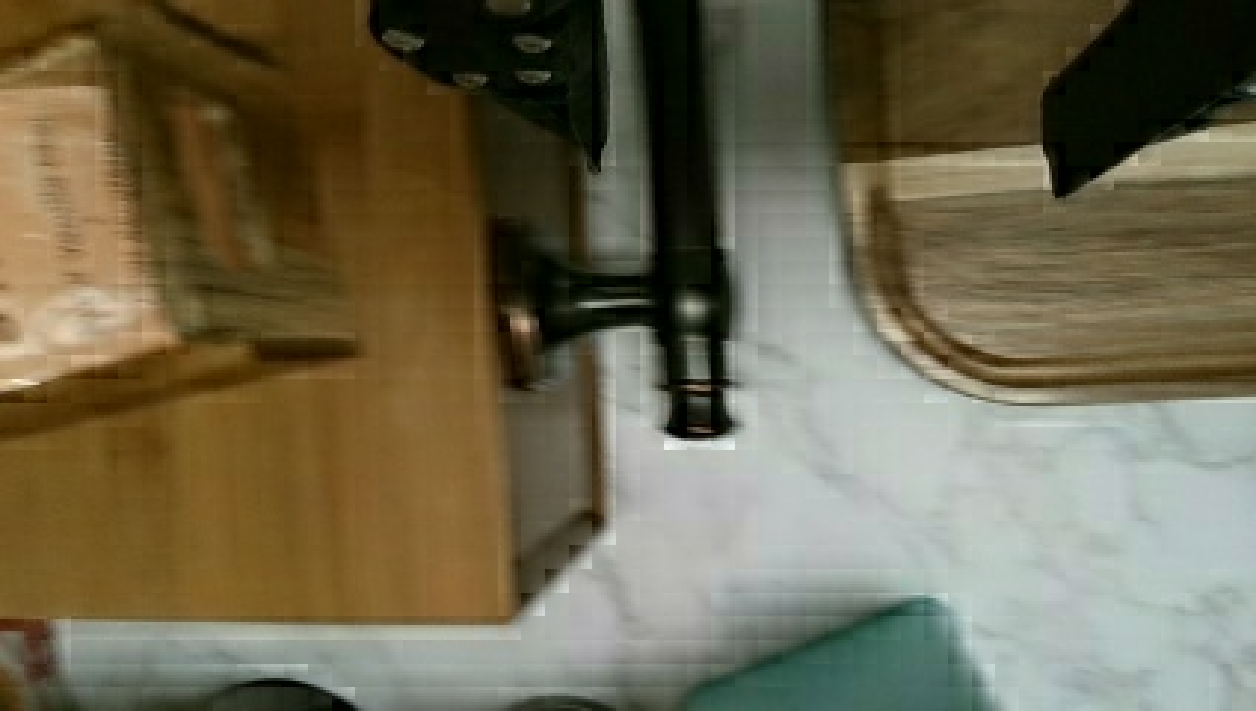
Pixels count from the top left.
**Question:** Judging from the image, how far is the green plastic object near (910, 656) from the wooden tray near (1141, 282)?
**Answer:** 0.151 meters

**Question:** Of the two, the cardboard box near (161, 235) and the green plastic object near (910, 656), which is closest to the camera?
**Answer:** The cardboard box

